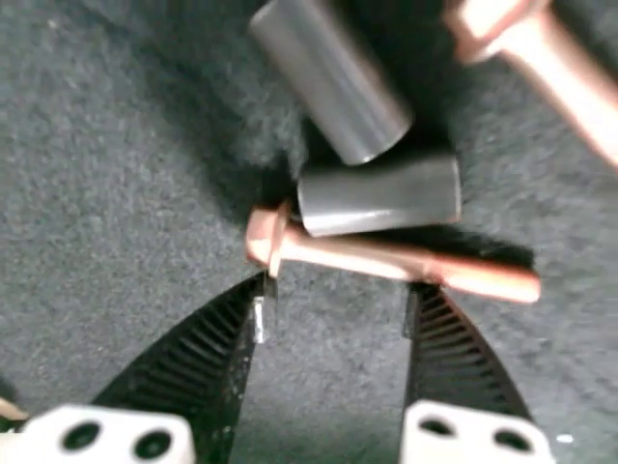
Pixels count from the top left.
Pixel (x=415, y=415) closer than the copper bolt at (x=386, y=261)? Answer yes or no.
Yes.
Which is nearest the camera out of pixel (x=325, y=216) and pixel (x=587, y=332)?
Pixel (x=325, y=216).
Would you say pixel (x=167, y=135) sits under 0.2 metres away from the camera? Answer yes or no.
Yes.
